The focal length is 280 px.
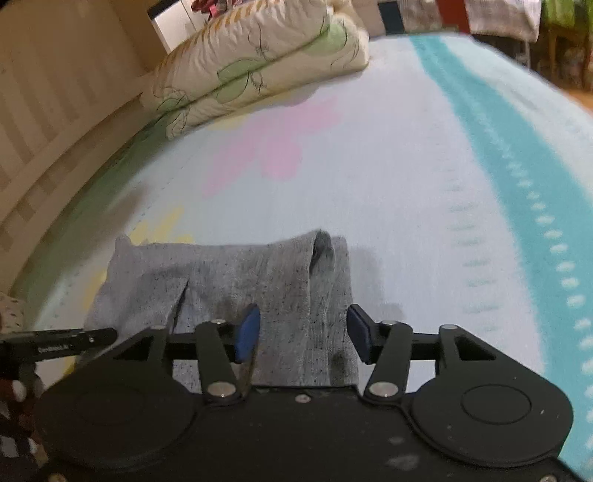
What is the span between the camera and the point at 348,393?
0.188 ft

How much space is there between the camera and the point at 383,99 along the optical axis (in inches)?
17.09

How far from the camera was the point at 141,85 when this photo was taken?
3.276 feet

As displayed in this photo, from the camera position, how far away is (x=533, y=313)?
0.466 ft

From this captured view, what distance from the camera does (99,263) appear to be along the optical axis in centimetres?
43.0

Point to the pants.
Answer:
(259, 289)

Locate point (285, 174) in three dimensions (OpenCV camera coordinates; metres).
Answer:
(-0.023, -0.096, 0.366)

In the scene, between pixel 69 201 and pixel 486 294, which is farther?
pixel 69 201

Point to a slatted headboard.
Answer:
(45, 111)

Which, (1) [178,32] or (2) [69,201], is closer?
(2) [69,201]

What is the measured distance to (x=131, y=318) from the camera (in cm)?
23.8

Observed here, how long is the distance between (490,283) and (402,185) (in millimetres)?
140

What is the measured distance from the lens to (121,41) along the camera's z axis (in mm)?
872

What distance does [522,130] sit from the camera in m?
0.257

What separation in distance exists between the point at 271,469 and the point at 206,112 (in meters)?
0.857

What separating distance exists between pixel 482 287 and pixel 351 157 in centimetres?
23.2

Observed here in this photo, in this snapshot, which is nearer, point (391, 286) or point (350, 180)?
point (391, 286)

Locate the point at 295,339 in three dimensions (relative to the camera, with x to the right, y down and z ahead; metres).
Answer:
(-0.004, 0.059, 0.172)

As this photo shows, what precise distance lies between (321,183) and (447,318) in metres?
0.212
